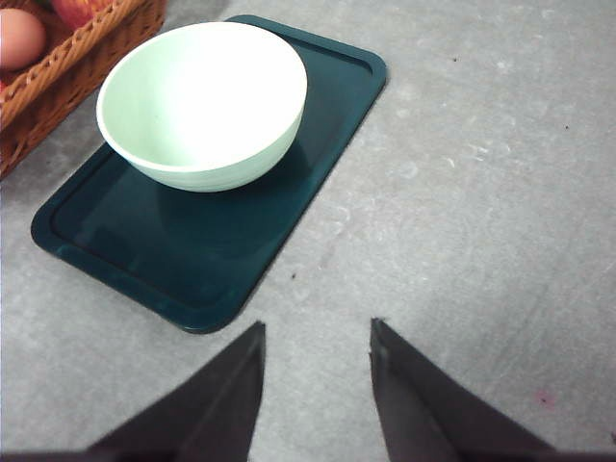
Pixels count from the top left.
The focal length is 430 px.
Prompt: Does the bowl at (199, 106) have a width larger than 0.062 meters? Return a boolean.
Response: true

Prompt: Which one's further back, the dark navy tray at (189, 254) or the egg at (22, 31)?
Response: egg

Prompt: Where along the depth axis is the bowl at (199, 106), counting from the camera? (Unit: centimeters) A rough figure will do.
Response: 33

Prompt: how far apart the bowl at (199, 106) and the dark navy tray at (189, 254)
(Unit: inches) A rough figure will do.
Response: 5

